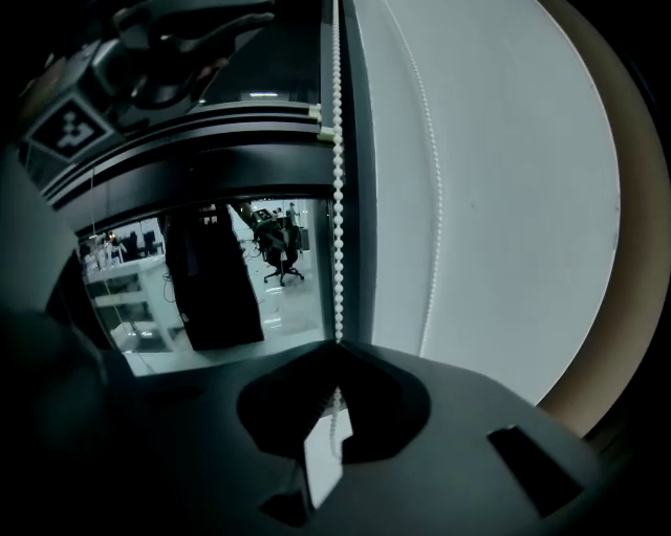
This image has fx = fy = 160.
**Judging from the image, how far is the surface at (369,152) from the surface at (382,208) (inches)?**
My estimate is 3.1 in.

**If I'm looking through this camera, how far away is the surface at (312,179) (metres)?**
0.202 m.

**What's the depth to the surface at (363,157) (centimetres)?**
About 18.5 cm.

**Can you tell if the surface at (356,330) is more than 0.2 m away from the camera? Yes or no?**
yes

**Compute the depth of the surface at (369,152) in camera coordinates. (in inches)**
The depth is 7.2 in.

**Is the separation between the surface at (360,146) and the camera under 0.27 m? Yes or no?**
yes

